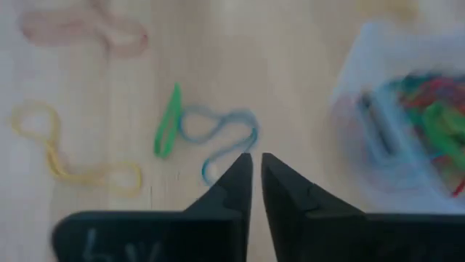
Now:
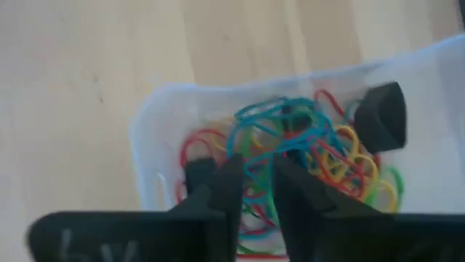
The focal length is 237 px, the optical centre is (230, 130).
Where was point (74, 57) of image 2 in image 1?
[247, 57]
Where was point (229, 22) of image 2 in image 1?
[345, 40]
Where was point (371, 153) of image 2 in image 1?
out of view
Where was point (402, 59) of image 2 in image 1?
out of view
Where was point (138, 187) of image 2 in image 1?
[300, 138]
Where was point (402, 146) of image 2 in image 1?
out of view
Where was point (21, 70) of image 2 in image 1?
[214, 64]
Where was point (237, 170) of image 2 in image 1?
on the gripper
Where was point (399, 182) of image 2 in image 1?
out of view
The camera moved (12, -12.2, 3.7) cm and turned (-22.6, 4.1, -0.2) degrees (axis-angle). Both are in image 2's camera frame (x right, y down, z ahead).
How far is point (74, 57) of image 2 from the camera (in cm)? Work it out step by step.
Match in image 1: (247, 57)
Lens distortion: small
Without the rotation = (247, 57) rotated by (22.6, -4.1, 0.2) degrees = (232, -66)
Disparity in x = 232 - 74 = 158 px
Pixels from centre = 232 - 230 = 2 px
Depth = (focal length · move right - pixels from centre · move ahead) / disparity = (237 · 12 - 2 · 3.7) / 158 = (2844 - 7.4) / 158 = 2836.6 / 158 = 18.0 cm
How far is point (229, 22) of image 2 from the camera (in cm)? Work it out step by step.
Match in image 1: (345, 40)
Lens distortion: small
Without the rotation = (345, 40) rotated by (22.6, -4.1, 0.2) degrees = (353, -87)
Disparity in x = 353 - 229 = 124 px
Pixels from centre = 353 - 230 = 123 px
Depth = (focal length · move right - pixels from centre · move ahead) / disparity = (237 · 12 - 123 · 3.7) / 124 = (2844 - 455.1) / 124 = 2388.9 / 124 = 19.3 cm
